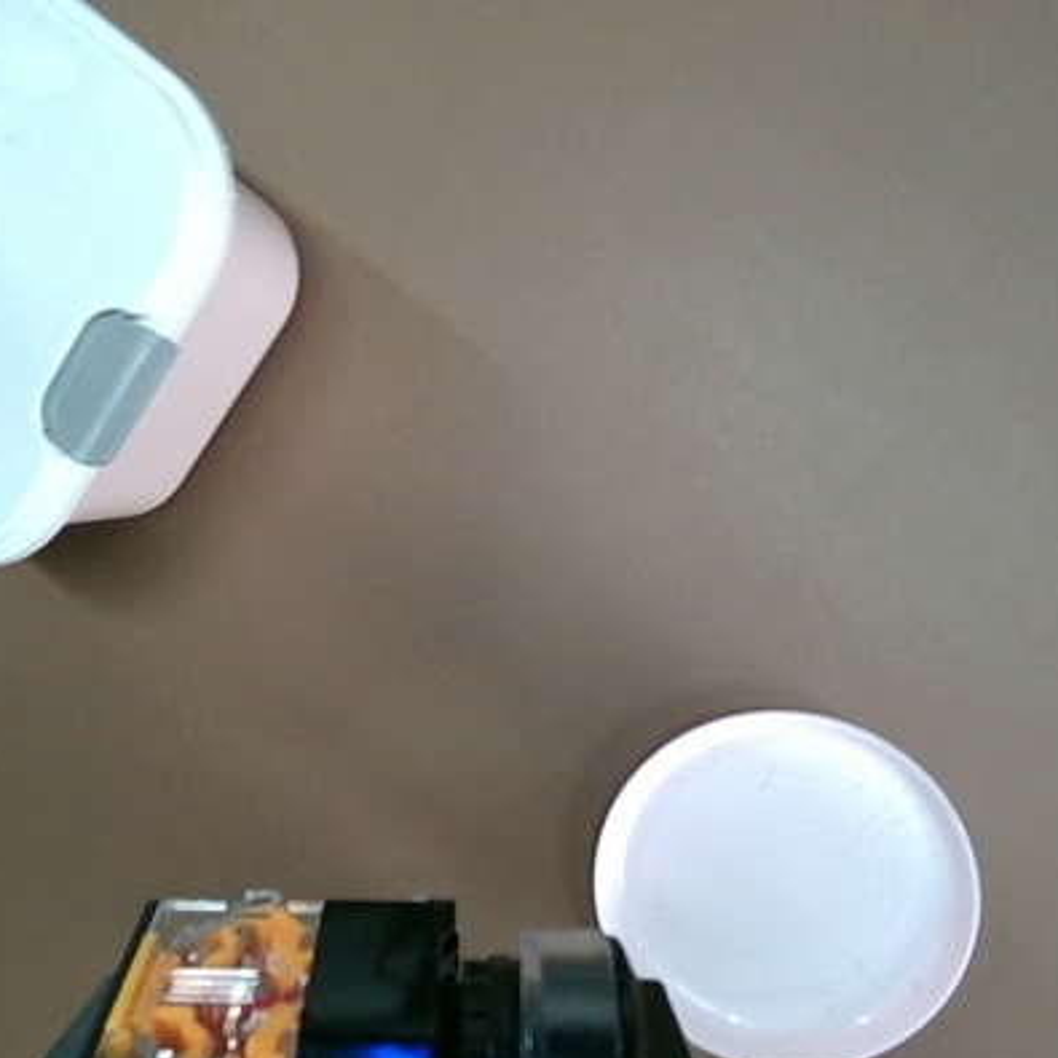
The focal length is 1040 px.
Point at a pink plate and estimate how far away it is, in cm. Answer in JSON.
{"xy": [786, 887], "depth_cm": 53.2}
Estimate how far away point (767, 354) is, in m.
0.51
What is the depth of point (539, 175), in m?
0.53
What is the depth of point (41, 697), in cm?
64.6
